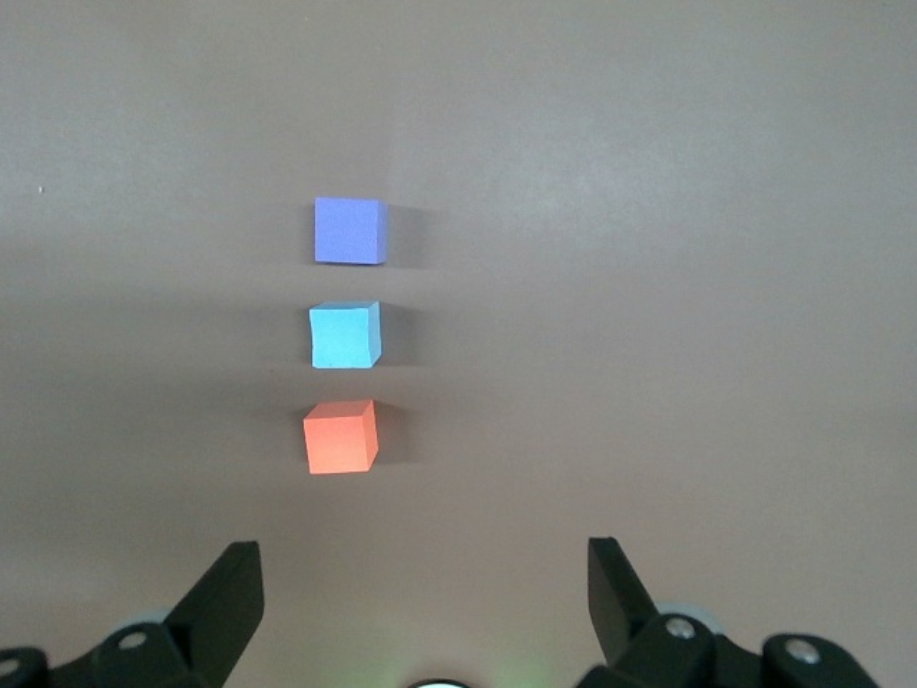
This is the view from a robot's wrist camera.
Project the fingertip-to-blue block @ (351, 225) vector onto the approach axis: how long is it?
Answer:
approx. 0.379m
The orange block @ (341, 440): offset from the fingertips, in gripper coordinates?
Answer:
0.109m to the left, 0.084m down, 0.401m forward
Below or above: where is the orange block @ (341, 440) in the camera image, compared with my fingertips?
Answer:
above
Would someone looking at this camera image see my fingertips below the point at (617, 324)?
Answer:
yep
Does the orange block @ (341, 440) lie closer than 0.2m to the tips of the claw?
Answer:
nope
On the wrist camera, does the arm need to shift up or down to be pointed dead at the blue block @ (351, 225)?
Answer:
up
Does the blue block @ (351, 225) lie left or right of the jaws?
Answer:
left
